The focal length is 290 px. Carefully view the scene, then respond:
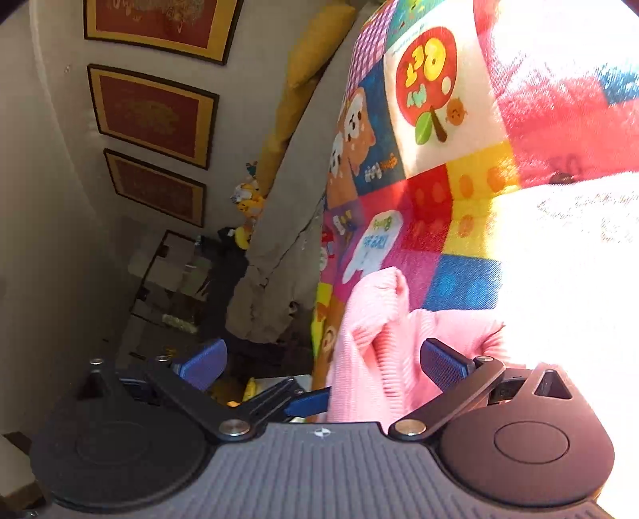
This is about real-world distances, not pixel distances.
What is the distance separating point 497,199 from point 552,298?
99mm

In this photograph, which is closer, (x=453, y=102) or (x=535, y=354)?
(x=535, y=354)

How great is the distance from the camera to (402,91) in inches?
11.89

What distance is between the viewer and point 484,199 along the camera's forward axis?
219 mm

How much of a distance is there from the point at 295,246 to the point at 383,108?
1.400 metres

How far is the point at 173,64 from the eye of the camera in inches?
46.52

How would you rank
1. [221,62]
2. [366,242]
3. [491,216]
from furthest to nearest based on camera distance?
[221,62], [366,242], [491,216]

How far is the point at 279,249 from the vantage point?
6.999 feet

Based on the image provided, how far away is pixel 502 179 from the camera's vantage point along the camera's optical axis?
19.1 cm

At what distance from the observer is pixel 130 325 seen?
149.01 inches

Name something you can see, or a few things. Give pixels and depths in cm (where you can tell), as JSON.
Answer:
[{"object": "blanket", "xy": [419, 168], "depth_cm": 31.3}, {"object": "garment", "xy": [372, 339]}, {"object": "yellow pillow", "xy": [316, 44], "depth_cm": 85.4}]

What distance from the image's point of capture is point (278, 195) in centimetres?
172.4

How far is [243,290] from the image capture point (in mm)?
2432

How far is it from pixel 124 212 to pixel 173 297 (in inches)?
42.90

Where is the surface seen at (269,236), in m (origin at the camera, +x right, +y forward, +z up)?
(-0.371, 2.098, 0.230)

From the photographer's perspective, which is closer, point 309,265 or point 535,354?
point 535,354

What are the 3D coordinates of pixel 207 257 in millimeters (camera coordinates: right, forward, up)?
(-1141, 2830, 118)

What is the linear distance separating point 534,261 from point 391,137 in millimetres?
266
